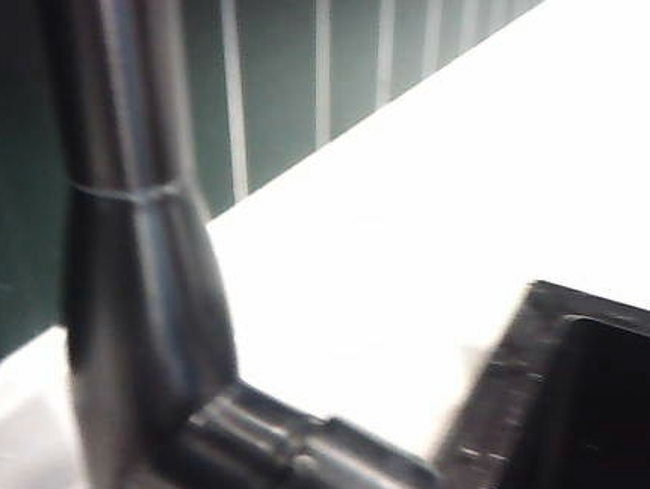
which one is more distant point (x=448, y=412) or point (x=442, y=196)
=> Looks like point (x=442, y=196).
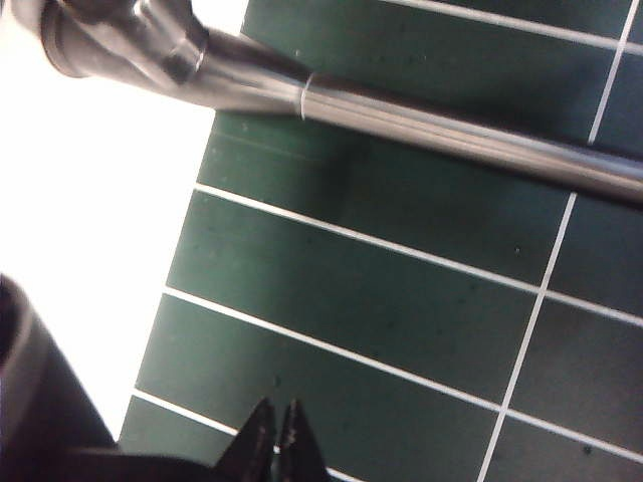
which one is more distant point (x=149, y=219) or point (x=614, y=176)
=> Looks like point (x=149, y=219).
